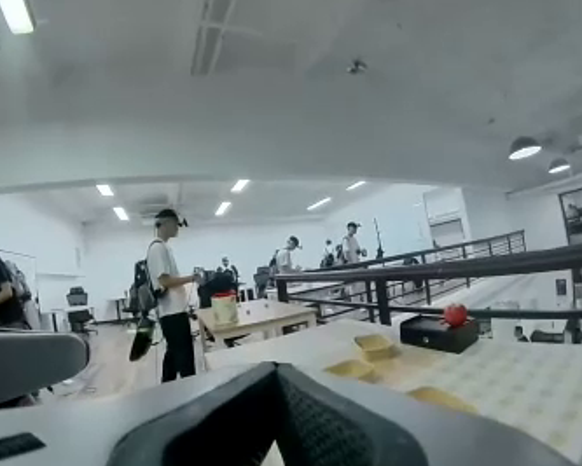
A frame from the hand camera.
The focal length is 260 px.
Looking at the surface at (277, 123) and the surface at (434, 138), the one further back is the surface at (434, 138).
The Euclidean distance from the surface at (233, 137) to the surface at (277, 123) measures 1.9 feet.
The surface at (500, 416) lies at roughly 1.3 feet from the camera.
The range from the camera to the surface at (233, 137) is 9.6 feet.
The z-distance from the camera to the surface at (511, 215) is 17.5 feet.
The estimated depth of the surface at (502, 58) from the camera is 9.1 feet.
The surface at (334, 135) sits 11.2 feet from the camera.
